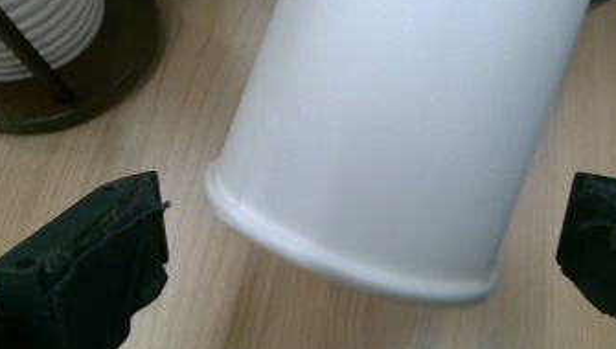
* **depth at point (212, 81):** 20 centimeters
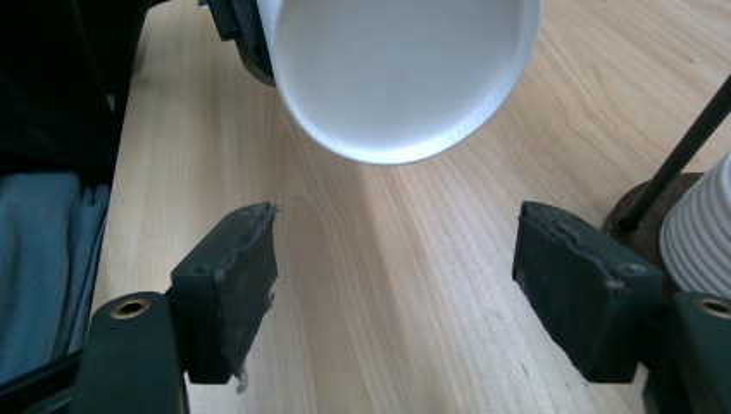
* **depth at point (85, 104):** 32 centimeters
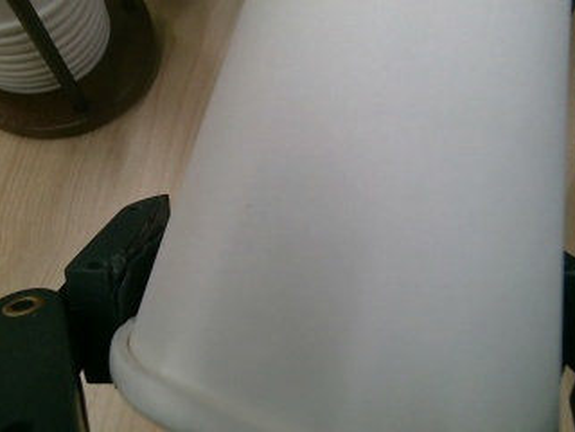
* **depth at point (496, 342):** 6 centimeters
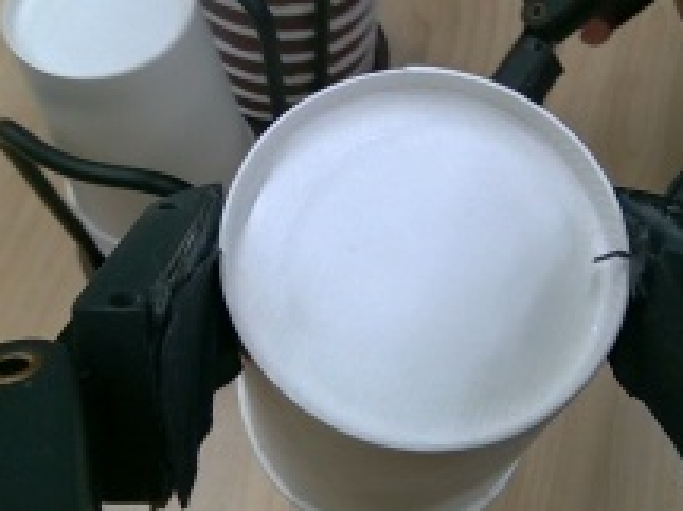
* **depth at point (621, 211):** 9 centimeters
